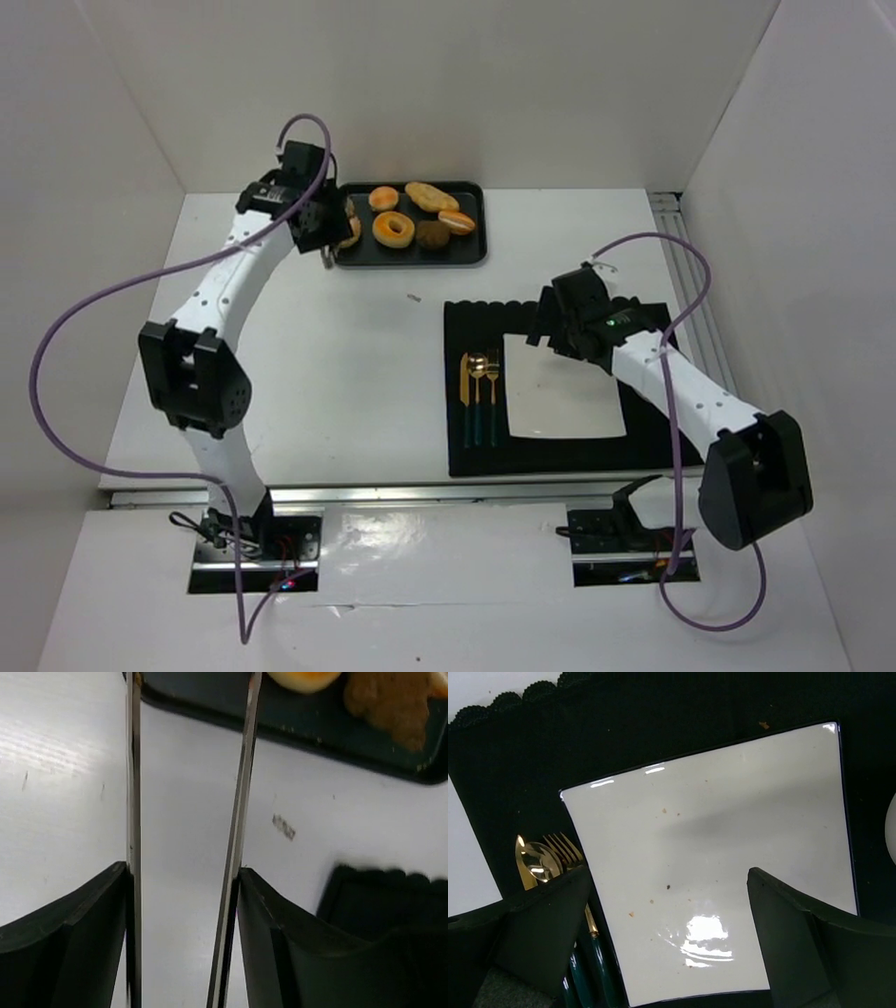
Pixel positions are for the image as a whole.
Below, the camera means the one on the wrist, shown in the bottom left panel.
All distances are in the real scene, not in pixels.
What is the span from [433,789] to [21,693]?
40.5 cm

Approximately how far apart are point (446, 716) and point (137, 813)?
32.4 cm

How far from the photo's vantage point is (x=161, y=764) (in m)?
0.325

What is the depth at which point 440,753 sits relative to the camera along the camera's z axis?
0.393 m

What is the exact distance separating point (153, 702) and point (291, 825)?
17.2 centimetres

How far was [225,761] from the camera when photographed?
34.0 cm

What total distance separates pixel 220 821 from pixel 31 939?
28.5 centimetres

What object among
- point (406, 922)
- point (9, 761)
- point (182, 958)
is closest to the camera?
point (9, 761)

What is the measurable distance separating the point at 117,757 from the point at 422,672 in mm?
269

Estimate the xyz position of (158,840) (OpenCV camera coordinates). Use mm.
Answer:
(-60, 1, 339)

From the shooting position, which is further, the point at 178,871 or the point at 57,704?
the point at 178,871

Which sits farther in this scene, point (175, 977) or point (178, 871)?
point (175, 977)

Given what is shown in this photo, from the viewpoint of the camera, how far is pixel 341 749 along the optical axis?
0.364m

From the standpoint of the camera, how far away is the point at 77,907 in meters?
0.095

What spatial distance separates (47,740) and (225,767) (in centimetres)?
15.5

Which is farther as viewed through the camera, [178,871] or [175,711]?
[178,871]

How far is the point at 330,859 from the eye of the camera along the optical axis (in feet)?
1.280

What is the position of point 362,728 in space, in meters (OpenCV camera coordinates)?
(0.133, -0.107, 0.366)

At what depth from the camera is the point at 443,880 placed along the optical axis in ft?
1.412

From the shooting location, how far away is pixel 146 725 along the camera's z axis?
31.5 cm

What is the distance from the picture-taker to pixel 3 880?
311 mm

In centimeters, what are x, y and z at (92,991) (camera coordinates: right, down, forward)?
(-3.6, 4.1, 9.9)

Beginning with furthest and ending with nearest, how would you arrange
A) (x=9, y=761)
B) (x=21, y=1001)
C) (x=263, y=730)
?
(x=263, y=730) > (x=9, y=761) > (x=21, y=1001)
